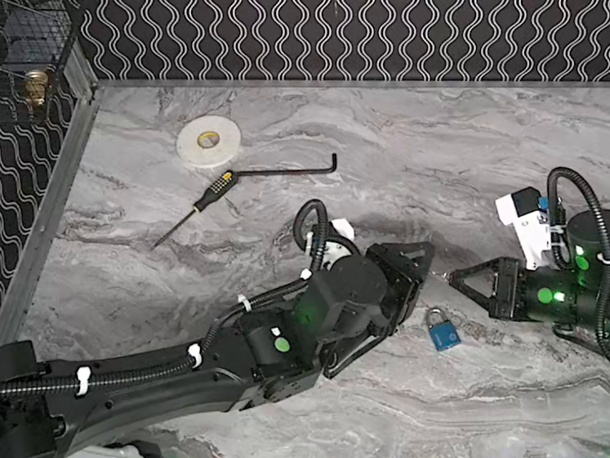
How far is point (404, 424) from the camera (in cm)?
82.9
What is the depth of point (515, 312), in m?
0.639
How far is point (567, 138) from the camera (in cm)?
114.7
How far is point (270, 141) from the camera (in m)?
1.134
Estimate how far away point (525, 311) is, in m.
0.648
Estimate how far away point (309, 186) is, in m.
1.072
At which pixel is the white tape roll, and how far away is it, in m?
(210, 141), 1.132 m
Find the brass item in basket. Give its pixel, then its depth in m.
(36, 78), 0.825 m
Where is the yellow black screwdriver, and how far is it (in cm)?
(227, 179), 105.2 cm
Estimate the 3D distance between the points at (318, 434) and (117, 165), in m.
0.585
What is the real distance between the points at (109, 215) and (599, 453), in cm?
82.3
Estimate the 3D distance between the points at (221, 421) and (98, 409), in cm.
41.6
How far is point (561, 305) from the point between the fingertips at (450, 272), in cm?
14.5
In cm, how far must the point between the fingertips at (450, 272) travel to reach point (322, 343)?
21.7
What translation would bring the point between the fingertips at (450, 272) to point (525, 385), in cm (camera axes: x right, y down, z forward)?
12.9, 18.7, 13.3
